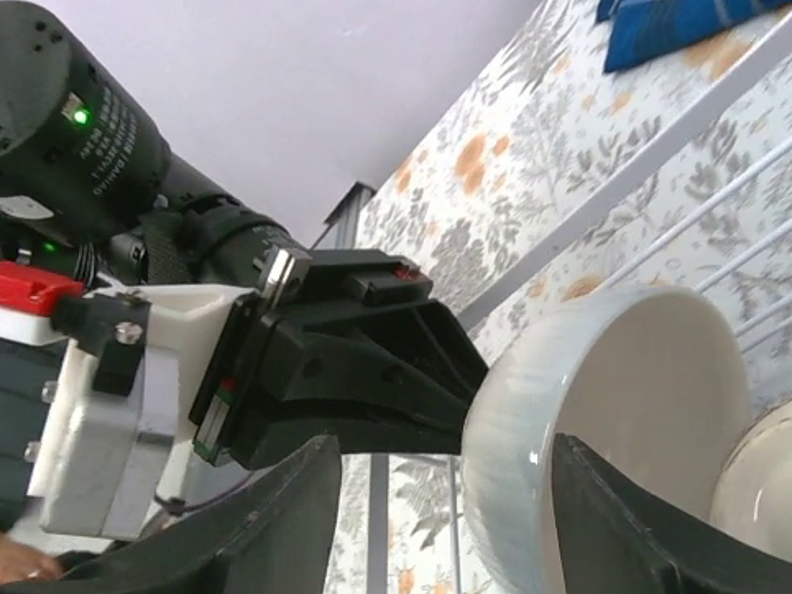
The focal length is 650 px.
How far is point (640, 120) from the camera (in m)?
0.418
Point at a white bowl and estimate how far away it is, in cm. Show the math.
Position in the image: (635, 372)
Endpoints: (478, 549), (726, 324)
Size in the image = √((726 − 478)² + (549 − 324)²) = 335 px
Actual size ≈ 9.4 cm
Depth = focal length × actual size ÷ size in the image = 650 × 9.4 ÷ 335 = 18.2 cm
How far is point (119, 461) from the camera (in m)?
0.155
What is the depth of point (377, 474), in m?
0.534
